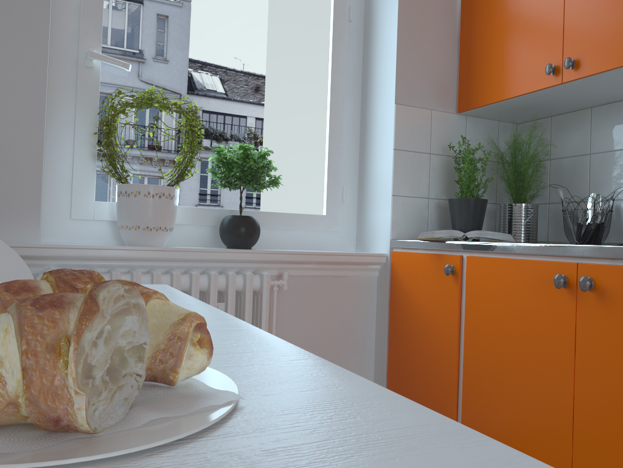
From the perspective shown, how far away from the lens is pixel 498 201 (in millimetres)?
2415

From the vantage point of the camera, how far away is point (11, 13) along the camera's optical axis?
1.69 meters

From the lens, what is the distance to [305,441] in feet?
0.70

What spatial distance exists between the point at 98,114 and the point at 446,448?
184 cm

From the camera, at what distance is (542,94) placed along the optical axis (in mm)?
1974

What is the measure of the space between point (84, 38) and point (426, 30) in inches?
53.3

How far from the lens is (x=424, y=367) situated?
1.94m

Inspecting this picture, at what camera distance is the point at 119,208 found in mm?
1836

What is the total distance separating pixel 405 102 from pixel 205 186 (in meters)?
0.88

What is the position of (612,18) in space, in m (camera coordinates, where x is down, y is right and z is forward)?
(-0.65, 0.99, 1.68)

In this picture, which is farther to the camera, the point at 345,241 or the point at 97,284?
the point at 345,241

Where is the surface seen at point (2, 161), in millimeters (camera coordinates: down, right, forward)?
(-208, -914, 1680)

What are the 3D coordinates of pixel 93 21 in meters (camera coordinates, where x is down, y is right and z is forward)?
(-0.74, -0.72, 1.94)

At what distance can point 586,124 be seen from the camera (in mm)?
2143

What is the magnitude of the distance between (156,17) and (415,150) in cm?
114

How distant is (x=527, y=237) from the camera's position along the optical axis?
218cm

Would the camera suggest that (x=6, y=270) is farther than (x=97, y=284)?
Yes

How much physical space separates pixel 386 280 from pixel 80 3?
5.10 feet

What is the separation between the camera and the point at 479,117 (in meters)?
2.37

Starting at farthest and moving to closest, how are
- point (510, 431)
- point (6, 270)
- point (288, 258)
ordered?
point (288, 258) → point (510, 431) → point (6, 270)

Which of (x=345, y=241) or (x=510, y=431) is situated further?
(x=345, y=241)

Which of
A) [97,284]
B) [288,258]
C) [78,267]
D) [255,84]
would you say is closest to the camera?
[97,284]

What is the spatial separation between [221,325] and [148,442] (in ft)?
0.92
